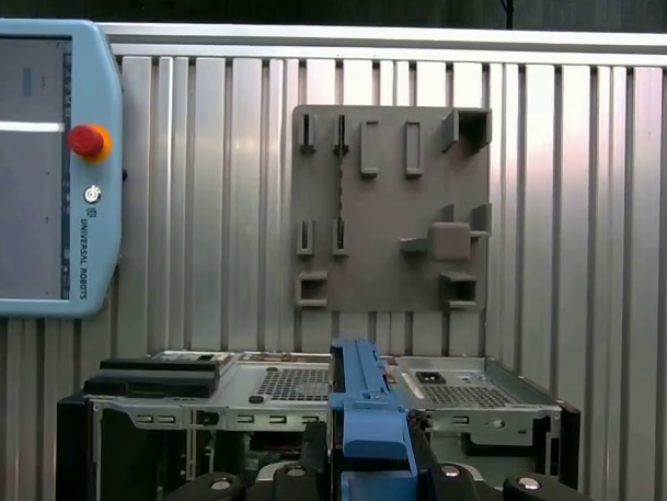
Estimate the camera's range to the surface at (355, 387). Roughly is fine. Use a full sentence. From where the picture was taken, the surface at (355, 387) is about 17 centimeters away.
How much distance lies between the teach pendant at pixel (41, 168) and the surface at (233, 134), point to point? Roughly is fine. Use a full sentence. In the real scene, the teach pendant at pixel (41, 168) and the surface at (233, 134) are separated by 19 centimeters, point to point.
Check which of the surface at (462, 235) and the surface at (233, 134) is farther from the camera. Use a full sentence. Comparing how far the surface at (462, 235) and the surface at (233, 134) are from the camera, the farther is the surface at (233, 134).
Which is nearer to us in this shot, the surface at (179, 386) or the surface at (544, 270)? Use a full sentence. Looking at the surface at (179, 386) and the surface at (544, 270), what sits nearer the lens is the surface at (179, 386).
depth from camera for the teach pendant at pixel (41, 168)
Roughly is fine. Use a full sentence. The z-distance from the camera to the teach pendant at pixel (41, 168) is 43 centimeters.
Work out how far the surface at (627, 200) is from the camera's viewpoint. Roughly is fine. Use a full sentence. The camera depth at the surface at (627, 200) is 47 centimeters.
Work out how far the surface at (395, 91) is from the camera's viewpoint. Roughly is fine. Use a full sentence. The distance between the lens and the surface at (395, 91) is 47 centimeters.
how far away is the surface at (395, 91) from the surface at (544, 270)
Roughly is fine. Use a full sentence. Taking depth into account, the surface at (544, 270) and the surface at (395, 91) are 25 centimeters apart.
